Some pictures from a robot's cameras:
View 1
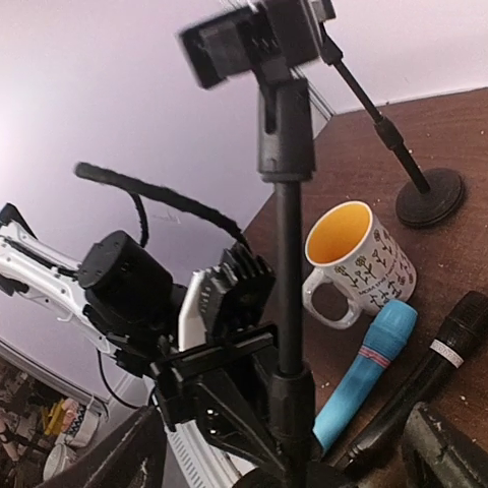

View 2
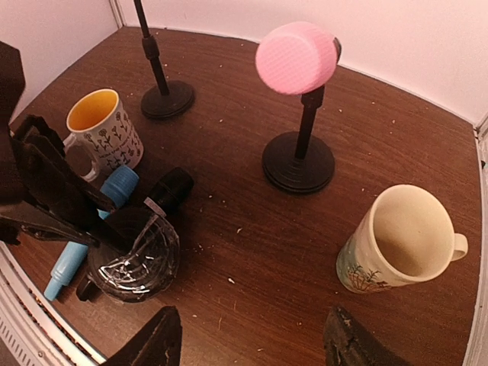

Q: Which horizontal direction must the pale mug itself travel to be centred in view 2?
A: right
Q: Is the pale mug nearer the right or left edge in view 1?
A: right
